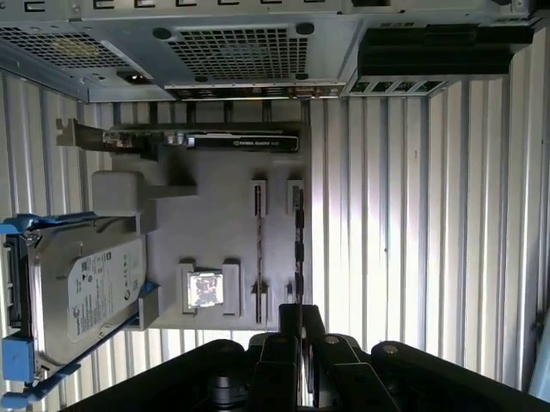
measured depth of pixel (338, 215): 35 cm
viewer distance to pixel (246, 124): 34 cm
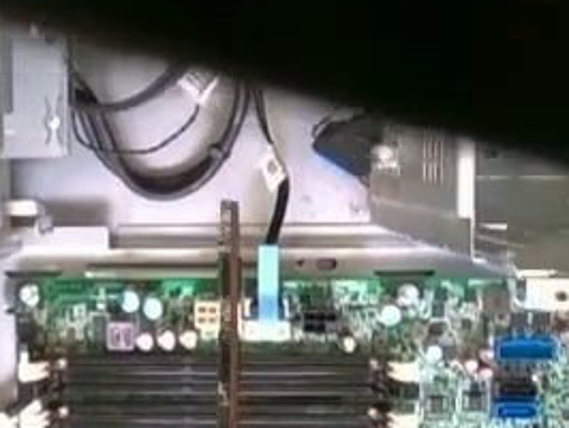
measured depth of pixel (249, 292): 35 cm
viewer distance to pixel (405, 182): 29 cm
